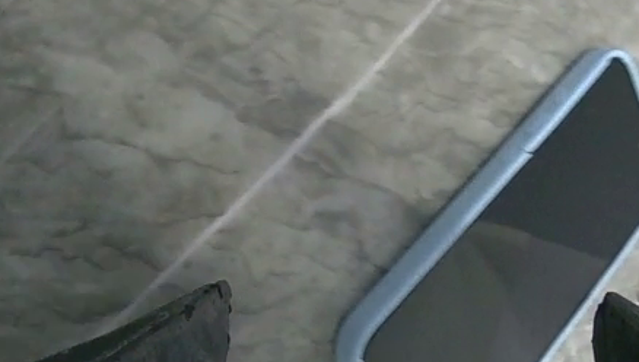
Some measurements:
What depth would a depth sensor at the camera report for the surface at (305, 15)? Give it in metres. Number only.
0.163
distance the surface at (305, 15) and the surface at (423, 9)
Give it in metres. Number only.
0.038
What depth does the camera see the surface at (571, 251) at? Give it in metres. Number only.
0.215
